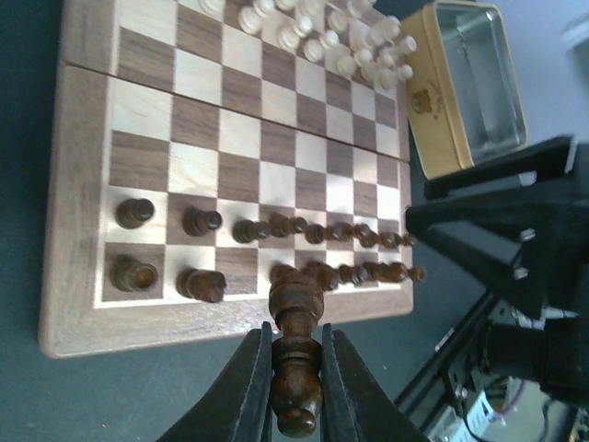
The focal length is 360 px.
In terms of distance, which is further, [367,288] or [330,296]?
[367,288]

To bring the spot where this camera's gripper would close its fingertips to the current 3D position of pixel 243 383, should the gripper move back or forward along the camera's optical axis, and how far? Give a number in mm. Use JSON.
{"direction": "back", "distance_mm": 33}

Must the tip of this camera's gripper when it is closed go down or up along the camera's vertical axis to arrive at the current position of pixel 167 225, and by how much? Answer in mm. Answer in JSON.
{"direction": "up", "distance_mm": 32}

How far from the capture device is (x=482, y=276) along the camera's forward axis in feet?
0.60

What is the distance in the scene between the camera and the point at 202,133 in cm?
22.0

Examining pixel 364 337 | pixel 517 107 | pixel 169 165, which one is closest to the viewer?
pixel 169 165

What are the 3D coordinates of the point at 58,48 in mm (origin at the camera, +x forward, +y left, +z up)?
(198, 131, 97)

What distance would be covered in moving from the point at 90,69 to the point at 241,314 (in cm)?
16.0

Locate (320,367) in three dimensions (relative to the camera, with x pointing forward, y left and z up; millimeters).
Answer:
(89, -6, -36)

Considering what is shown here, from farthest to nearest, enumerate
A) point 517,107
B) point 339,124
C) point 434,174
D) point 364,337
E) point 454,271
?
1. point 517,107
2. point 454,271
3. point 434,174
4. point 364,337
5. point 339,124

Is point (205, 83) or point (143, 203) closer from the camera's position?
point (143, 203)

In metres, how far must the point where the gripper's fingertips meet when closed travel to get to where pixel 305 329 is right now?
0.005

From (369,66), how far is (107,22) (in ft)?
0.68

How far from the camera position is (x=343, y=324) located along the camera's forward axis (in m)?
0.32

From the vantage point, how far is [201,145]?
219 mm

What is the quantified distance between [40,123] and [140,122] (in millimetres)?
51

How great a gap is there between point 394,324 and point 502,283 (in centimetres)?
19.5

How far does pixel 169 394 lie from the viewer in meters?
0.22

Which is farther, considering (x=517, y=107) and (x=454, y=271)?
(x=517, y=107)

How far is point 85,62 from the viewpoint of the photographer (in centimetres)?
18.3

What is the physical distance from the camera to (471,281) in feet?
1.53

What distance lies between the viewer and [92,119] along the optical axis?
0.18 m

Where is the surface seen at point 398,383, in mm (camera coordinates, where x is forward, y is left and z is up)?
(355, -100, -158)

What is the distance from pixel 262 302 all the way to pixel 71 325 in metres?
0.11

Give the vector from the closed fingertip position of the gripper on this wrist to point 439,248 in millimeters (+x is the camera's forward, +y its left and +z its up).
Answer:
(100, -77, 20)

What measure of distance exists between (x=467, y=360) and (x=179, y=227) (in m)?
0.38

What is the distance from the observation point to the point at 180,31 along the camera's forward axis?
0.711 ft
